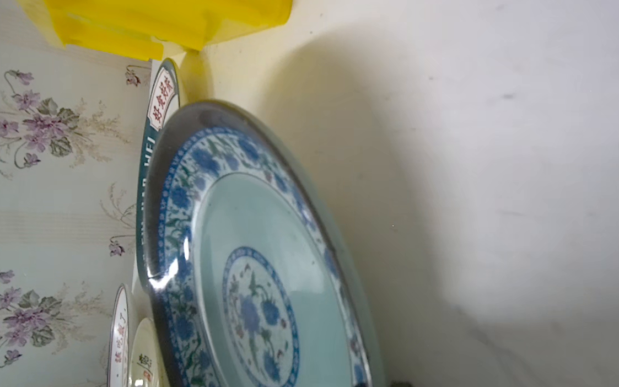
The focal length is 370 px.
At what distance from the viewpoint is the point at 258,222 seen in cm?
14.1

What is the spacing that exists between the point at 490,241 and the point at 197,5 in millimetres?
146

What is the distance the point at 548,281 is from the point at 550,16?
47 millimetres

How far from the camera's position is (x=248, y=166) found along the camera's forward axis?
13.3 centimetres

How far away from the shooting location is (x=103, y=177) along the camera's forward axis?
0.585 metres

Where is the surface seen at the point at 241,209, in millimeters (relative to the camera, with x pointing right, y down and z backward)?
(-24, 6, -148)

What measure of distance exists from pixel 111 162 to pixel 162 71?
0.286m

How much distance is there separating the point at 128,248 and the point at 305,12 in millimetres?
533

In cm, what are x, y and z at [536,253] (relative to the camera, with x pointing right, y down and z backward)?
(4.3, 1.1, -6.5)

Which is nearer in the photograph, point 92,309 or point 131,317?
point 131,317

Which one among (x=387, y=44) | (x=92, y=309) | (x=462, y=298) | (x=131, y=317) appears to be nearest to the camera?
(x=462, y=298)

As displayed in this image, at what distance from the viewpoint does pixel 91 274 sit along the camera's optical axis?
584 millimetres

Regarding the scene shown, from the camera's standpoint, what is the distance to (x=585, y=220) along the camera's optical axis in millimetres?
57

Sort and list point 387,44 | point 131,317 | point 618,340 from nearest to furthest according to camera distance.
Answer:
point 618,340 → point 387,44 → point 131,317

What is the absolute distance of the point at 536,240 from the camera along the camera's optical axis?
0.211ft

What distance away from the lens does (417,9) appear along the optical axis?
96 mm

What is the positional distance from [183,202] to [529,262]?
146 mm

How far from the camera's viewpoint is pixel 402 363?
0.096 meters

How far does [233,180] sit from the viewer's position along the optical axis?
0.145 metres

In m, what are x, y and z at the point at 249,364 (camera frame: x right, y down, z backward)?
(-0.023, 0.066, -0.160)

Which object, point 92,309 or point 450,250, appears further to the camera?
point 92,309

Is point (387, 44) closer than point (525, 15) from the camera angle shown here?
No

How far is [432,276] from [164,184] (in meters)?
0.131
